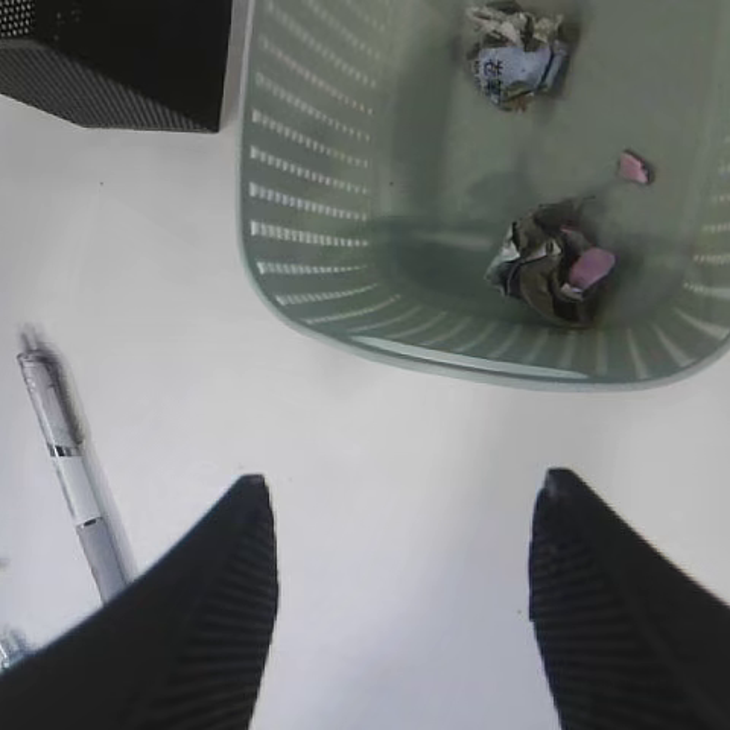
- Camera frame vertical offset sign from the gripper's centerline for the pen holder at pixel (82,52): Up
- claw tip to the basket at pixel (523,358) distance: 11.4 cm
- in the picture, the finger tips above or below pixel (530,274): Below
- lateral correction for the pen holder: Left
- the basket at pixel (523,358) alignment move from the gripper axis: Right by 4.1 cm and down by 2.7 cm
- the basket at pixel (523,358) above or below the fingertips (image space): Above
